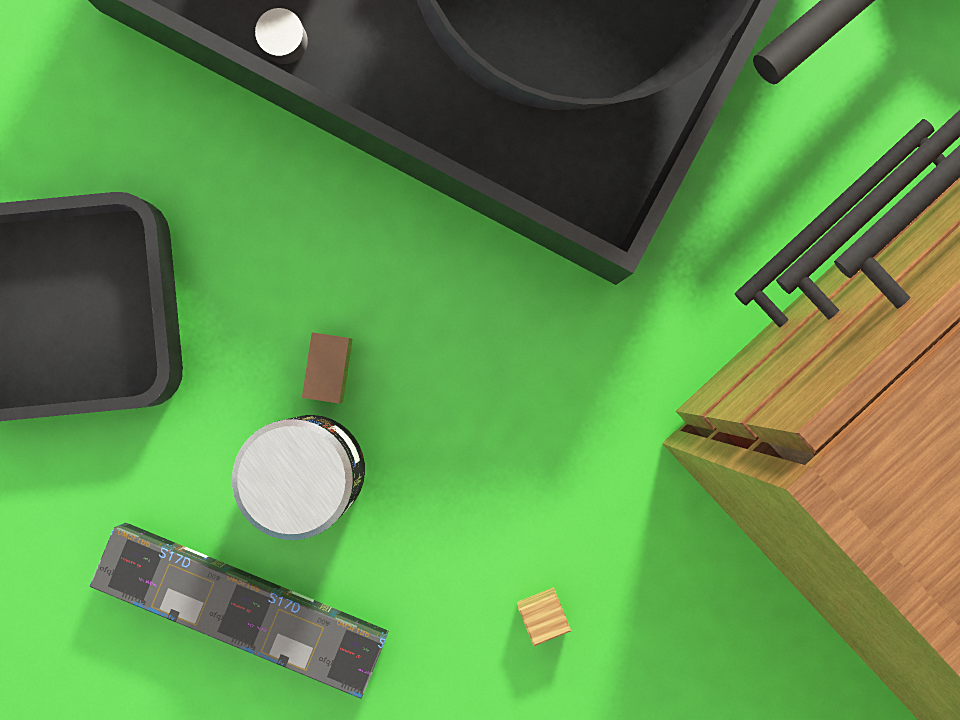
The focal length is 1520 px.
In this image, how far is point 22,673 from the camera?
1.035 meters

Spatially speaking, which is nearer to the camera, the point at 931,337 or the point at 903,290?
the point at 931,337

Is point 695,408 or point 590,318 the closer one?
point 695,408

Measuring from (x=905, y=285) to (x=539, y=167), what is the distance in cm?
36.2

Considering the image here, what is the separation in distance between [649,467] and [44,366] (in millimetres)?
418

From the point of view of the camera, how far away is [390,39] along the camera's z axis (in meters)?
1.037

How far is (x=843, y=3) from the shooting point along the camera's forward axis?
92.6cm

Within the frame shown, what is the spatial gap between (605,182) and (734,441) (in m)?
0.238

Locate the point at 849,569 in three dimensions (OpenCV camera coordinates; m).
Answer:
(0.158, 0.090, 0.650)

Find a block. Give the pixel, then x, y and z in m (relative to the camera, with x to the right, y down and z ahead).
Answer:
[543,616], at (0.042, 0.169, 1.003)

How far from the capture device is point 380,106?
103.6cm

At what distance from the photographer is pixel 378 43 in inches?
40.81

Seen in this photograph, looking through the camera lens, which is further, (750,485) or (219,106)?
(219,106)

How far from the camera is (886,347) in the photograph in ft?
2.081

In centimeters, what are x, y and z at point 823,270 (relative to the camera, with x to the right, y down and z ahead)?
(23.5, -6.1, 103.8)

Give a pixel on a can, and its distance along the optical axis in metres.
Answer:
(298, 476), 0.927 metres

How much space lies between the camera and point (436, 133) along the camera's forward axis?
3.399 ft

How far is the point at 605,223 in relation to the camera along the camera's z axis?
40.76 inches

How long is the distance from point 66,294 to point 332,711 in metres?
0.337
